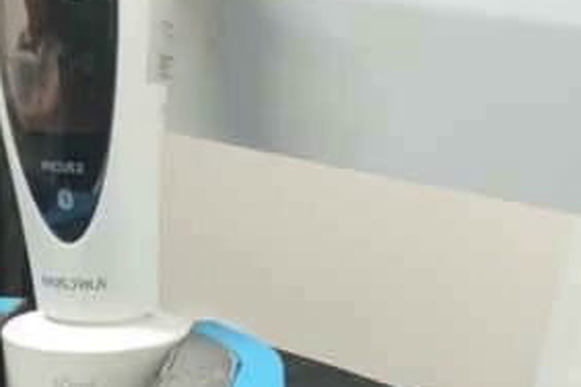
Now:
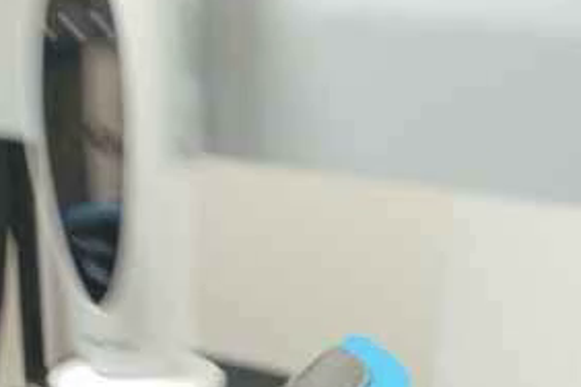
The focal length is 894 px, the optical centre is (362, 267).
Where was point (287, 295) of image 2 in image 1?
[360, 296]
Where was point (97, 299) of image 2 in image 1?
moved
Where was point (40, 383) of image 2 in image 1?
hidden
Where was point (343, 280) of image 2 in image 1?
[418, 286]
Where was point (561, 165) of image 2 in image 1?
out of view
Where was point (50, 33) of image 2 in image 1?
moved
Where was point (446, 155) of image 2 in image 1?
out of view
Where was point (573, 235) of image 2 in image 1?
out of view
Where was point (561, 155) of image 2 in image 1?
out of view
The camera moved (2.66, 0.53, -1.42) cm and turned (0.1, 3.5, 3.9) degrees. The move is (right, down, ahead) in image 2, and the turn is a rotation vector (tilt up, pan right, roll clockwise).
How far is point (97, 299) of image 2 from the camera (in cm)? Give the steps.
Same point in image 1: it moved, so can't triangulate
Depth ≈ 21.7 cm
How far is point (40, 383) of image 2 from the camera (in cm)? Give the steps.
Same point in image 1: hidden, so can't triangulate
Depth ≈ 125.1 cm
